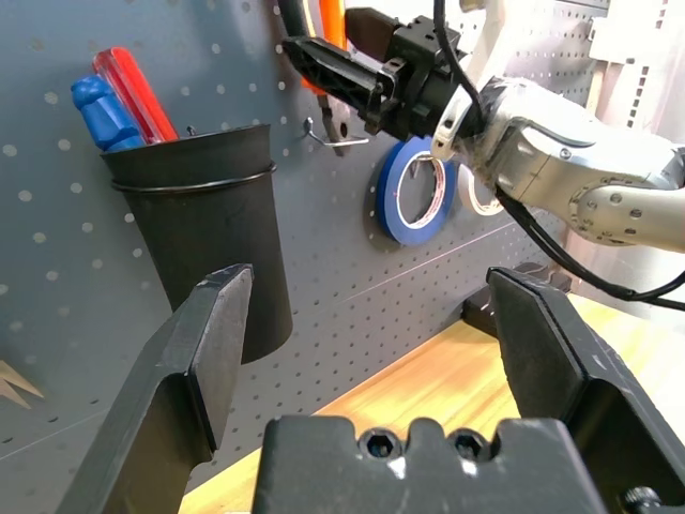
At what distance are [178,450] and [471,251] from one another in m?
0.53

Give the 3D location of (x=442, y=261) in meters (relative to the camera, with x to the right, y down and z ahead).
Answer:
(0.126, 0.004, 0.528)

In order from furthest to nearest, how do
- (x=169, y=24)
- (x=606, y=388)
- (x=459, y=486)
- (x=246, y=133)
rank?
(x=169, y=24), (x=246, y=133), (x=606, y=388), (x=459, y=486)

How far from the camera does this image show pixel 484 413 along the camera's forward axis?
17.78 inches

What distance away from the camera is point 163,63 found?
0.831ft

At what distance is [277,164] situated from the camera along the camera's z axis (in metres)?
0.33

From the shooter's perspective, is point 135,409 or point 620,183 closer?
point 135,409

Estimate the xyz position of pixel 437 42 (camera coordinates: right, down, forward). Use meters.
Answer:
(0.057, -0.129, 0.251)

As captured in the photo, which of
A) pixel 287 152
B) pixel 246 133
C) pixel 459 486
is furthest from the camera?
pixel 287 152

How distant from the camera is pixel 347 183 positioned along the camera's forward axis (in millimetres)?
383

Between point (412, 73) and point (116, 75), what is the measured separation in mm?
168

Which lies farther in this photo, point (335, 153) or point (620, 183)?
point (335, 153)

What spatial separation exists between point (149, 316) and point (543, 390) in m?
0.27

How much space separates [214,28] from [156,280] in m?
0.17

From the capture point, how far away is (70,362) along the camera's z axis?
0.880 feet

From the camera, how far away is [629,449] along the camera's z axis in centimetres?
7.1

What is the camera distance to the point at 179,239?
201mm

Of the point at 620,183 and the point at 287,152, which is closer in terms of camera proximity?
the point at 620,183

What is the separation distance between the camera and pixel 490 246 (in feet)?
1.98

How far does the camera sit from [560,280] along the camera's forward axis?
2.169 ft

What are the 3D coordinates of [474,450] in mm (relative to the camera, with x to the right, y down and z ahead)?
(19, 28, 61)

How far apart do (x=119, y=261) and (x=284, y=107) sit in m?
0.16

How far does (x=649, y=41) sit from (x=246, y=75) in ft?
1.97
